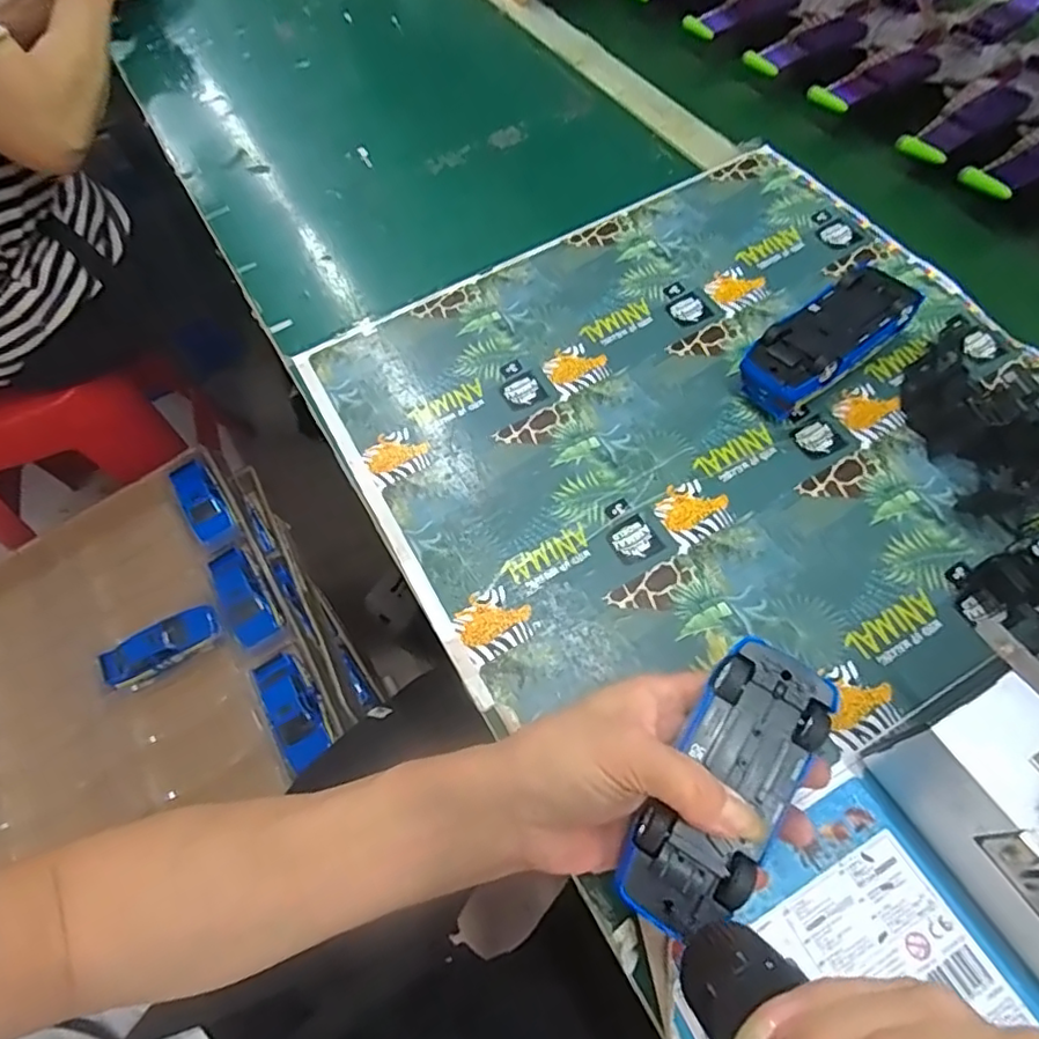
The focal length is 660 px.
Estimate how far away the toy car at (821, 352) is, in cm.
44.6
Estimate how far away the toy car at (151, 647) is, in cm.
75.7
